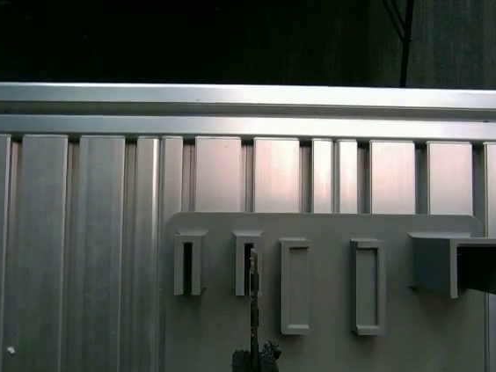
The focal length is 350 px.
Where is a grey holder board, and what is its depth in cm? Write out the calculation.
Pixel: (432, 343)
Opposite edges: (165, 310), (484, 314)
Size in pixels = sqrt((484 - 165)^2 + (314 - 310)^2) = 319 px
Real size ≈ 21.0 cm
Depth = focal length * real size / size in pixels = 350 * 21.0 / 319 = 23.0 cm
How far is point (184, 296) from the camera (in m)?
0.226
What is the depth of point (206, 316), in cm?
22.5
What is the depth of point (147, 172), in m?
0.234
